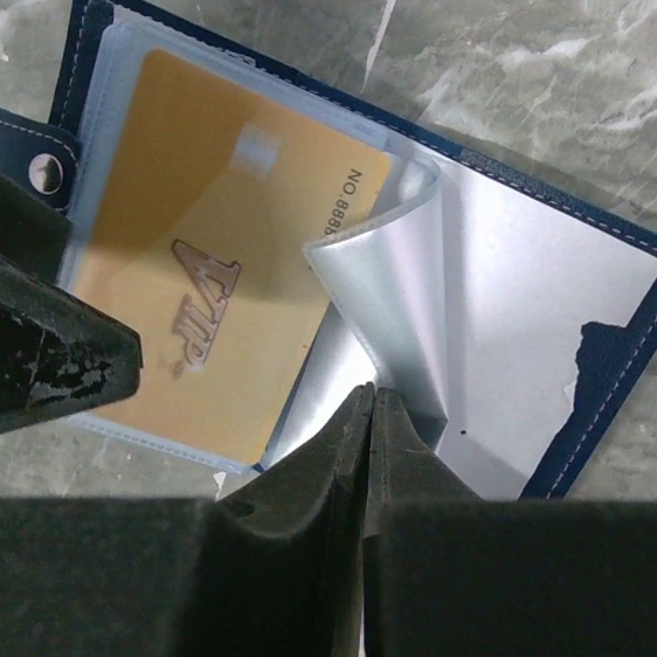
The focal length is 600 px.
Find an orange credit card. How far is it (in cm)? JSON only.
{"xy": [238, 181], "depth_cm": 13.9}
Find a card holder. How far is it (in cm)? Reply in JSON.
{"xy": [512, 342], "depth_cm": 14.2}
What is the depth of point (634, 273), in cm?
13.2
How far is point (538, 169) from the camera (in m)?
0.135
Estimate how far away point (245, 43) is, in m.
0.148
